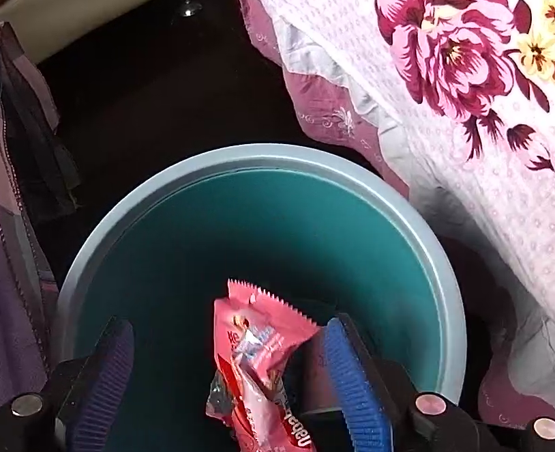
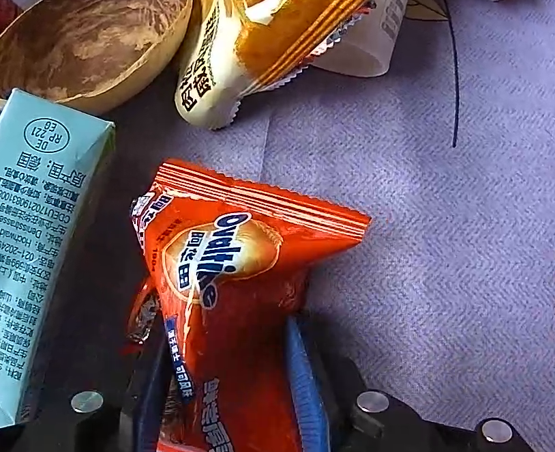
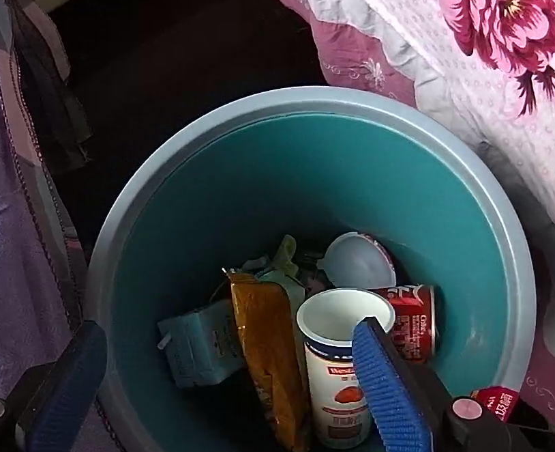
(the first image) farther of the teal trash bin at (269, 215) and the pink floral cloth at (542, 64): the teal trash bin
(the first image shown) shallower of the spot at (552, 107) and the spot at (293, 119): the spot at (552, 107)
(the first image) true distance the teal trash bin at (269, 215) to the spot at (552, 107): 20.2 cm
